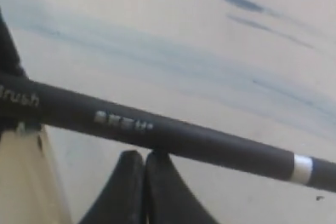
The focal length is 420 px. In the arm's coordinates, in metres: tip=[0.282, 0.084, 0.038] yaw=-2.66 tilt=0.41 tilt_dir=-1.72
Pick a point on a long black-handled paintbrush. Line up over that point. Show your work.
Long black-handled paintbrush: at (121, 120)
Going straight down, the gripper lands at: (118, 164)
Error right in the picture ≈ -0.008 m
Error up in the picture ≈ 0.021 m
Picture right, in the arm's axes = (cos(yaw), sin(yaw)) = (cos(-2.66), sin(-2.66)) = (-0.886, -0.463)
Picture up, in the arm's axes = (-sin(yaw), cos(yaw)) = (0.463, -0.886)
Move = error right × picture right + error up × picture up = -0.008 × (-0.886, -0.463) + 0.021 × (0.463, -0.886) = (0.017, -0.015) m
Goal = tip + move = (0.282, 0.084) + (0.017, -0.015) = (0.299, 0.069) m
Distance to move = √(0.017² + (-0.015)²) = 0.023 m
Lined up before moving (within 0.02 m)? 0.023 ≥ 0.02, so no
